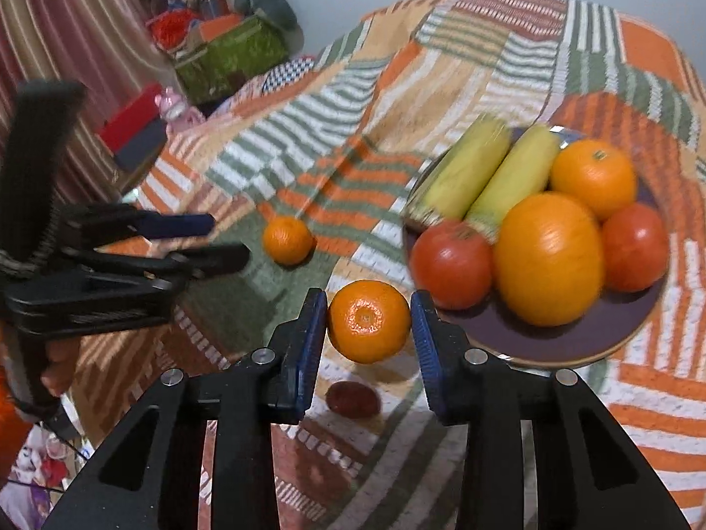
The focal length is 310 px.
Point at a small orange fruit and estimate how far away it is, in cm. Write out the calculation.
Location: (288, 241)
Edge pixels: (266, 226), (308, 254)
Apparent size = sqrt((308 - 266)^2 + (254 - 226)^2) = 50 px
Real size: about 3.7 cm
Distance from the camera = focal length * real size / apparent size = 310 * 3.7 / 50 = 22.9 cm
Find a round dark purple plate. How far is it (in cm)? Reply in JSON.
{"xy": [585, 340], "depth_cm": 12.2}
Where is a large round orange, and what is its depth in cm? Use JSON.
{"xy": [547, 252], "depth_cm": 11.7}
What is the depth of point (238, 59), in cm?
117.9
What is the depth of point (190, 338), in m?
0.18
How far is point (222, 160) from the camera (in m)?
0.30
